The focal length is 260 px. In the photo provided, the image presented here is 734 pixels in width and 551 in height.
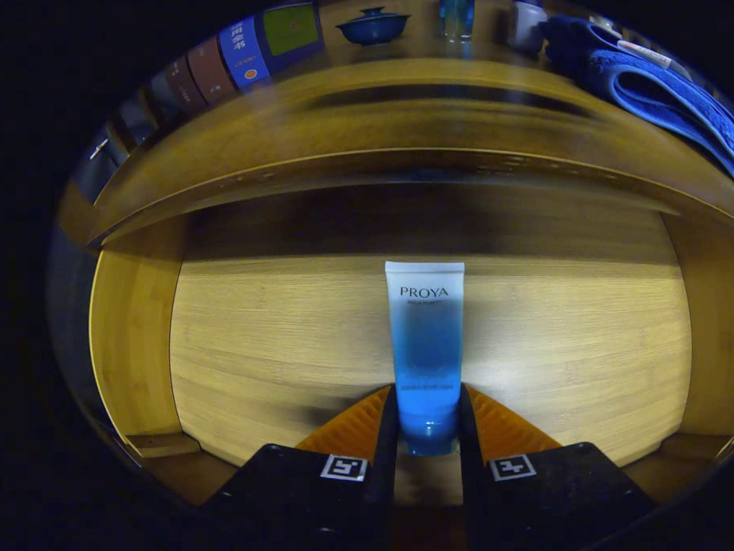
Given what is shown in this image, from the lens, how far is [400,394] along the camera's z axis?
0.382ft

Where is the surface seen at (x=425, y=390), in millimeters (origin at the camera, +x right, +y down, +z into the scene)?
(26, 64, 113)

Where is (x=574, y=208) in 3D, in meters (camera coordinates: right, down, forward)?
(0.155, -0.064, 0.149)

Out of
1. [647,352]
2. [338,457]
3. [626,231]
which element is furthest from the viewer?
[626,231]

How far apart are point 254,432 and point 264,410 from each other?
30mm

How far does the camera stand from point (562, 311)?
130mm

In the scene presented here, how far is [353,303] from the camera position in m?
0.165

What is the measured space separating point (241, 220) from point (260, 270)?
0.066m

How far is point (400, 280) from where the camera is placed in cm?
12.3

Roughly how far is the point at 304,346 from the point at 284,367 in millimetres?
24

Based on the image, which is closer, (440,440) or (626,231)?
(440,440)

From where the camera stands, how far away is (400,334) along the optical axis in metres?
0.121

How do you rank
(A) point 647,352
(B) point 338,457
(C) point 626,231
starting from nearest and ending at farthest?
(B) point 338,457 → (A) point 647,352 → (C) point 626,231

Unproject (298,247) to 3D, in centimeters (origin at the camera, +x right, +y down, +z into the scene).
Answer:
(-5.1, -2.4, 18.9)

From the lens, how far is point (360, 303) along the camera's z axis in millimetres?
164

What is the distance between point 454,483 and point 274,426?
5.23 inches

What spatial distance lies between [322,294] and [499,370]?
0.124 meters

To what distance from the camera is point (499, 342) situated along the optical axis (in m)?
0.134

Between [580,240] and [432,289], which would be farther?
[580,240]

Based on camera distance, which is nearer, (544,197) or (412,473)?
(412,473)

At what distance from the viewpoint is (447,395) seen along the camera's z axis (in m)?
0.110

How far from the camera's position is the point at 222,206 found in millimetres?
230

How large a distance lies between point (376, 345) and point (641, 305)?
202 millimetres
